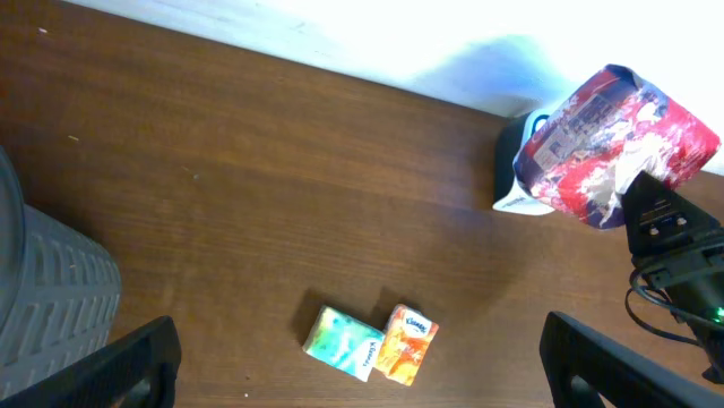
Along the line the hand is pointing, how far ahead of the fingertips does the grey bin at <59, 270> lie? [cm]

About 11.0cm.

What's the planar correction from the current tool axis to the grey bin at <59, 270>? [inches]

Left by 7.3in, down by 2.4in.

